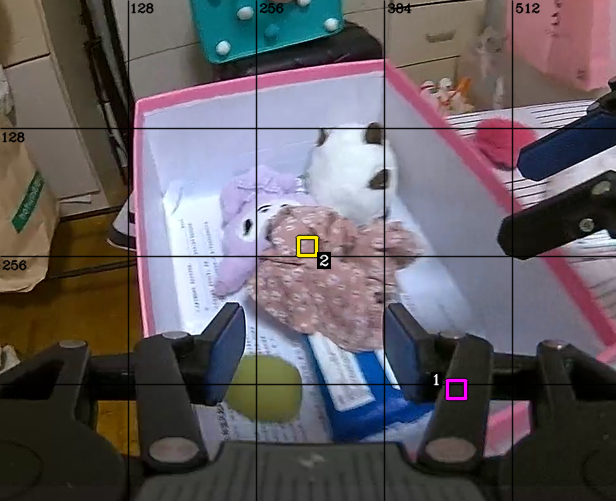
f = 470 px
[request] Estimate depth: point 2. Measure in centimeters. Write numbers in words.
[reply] twenty-nine centimetres
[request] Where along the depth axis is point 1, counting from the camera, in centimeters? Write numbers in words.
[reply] eight centimetres
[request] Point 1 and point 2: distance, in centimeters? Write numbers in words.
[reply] twenty-one centimetres
